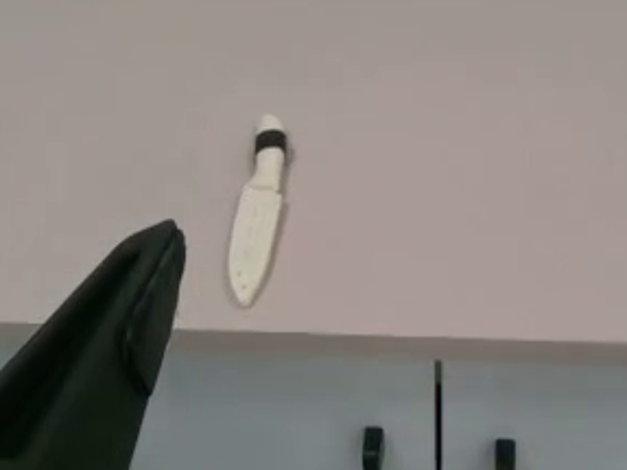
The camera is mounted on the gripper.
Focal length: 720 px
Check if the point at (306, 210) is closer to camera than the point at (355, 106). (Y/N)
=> Y
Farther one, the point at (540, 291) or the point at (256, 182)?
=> The point at (256, 182)
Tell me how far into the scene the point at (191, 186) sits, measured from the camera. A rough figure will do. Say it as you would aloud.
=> Forty-six centimetres
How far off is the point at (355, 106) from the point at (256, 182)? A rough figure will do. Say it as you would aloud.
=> Eleven centimetres
